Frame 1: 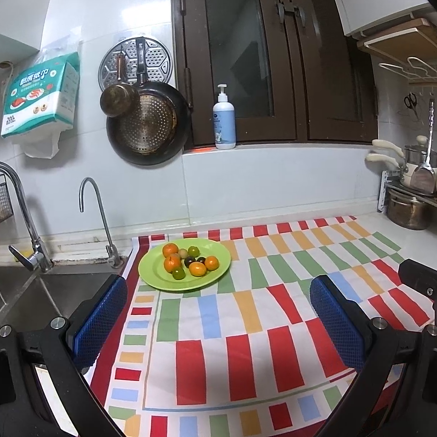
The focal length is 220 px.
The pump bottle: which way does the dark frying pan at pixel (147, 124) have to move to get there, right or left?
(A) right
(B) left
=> (A)
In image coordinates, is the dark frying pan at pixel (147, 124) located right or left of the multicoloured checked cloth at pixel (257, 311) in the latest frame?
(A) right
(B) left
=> (B)
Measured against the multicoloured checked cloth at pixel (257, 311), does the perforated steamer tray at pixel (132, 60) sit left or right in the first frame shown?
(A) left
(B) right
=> (A)
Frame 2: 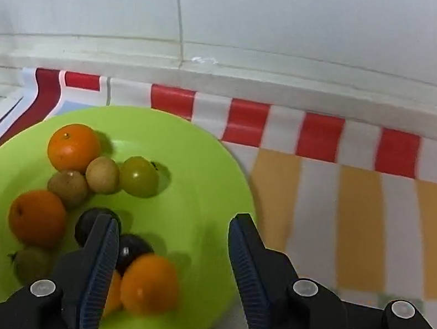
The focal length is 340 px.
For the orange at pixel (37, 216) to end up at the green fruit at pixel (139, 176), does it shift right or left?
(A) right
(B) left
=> (A)
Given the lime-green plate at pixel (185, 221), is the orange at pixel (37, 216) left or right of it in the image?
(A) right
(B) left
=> (B)
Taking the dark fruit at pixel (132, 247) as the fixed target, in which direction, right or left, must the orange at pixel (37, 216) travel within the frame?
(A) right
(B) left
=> (A)
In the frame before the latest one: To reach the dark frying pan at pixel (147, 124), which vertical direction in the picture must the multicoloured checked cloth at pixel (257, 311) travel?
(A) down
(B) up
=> (B)
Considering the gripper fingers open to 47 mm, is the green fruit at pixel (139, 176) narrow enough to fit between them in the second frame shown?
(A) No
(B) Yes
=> (B)
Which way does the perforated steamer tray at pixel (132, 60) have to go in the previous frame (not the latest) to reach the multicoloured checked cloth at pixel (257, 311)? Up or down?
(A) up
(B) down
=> (B)
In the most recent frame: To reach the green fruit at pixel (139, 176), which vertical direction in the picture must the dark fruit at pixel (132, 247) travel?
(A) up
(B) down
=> (A)
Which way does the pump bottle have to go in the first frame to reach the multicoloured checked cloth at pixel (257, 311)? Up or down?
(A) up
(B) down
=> (B)
